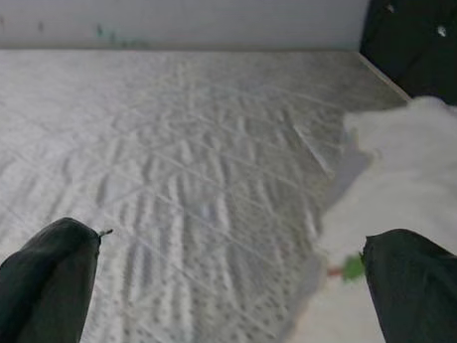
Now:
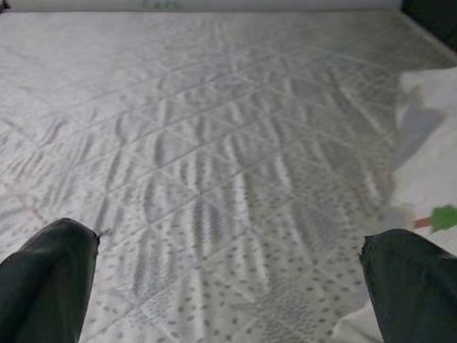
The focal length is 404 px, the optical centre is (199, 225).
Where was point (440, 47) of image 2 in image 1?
[393, 87]
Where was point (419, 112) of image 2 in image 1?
[352, 155]
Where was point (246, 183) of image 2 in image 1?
[185, 224]
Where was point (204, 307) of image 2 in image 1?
out of view
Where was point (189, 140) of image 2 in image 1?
[134, 180]
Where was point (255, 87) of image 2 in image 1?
[209, 126]
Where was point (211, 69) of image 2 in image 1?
[167, 107]
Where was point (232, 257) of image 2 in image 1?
[159, 302]
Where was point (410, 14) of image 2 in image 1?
[367, 55]
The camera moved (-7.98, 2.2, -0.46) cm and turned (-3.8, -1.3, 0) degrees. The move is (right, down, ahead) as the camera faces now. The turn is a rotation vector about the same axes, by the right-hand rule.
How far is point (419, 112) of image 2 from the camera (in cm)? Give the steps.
Match in image 1: (352, 155)
Lens distortion: small
Without the rotation = (352, 155) rotated by (3.8, 1.3, 0) degrees = (365, 126)
Shift in x = 365 - 419 = -54 px
Pixels from centre = 365 - 199 = 166 px
Depth = (focal length * move right - pixels from centre * move ahead) / shift = (404 * (-7.98) - 166 * (-0.46)) / (-54) = (-3223.92 - (-76.36)) / (-54) = -3147.56 / (-54) = 58.3 cm
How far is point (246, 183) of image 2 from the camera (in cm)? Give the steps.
Match in image 1: (185, 224)
Lens distortion: small
Without the rotation = (185, 224) rotated by (3.8, 1.3, 0) degrees = (194, 197)
Shift in x = 194 - 246 = -52 px
Pixels from centre = 194 - 199 = -5 px
Depth = (focal length * move right - pixels from centre * move ahead) / shift = (404 * (-7.98) - (-5) * (-0.46)) / (-52) = (-3223.92 - 2.3) / (-52) = -3226.22 / (-52) = 62.0 cm
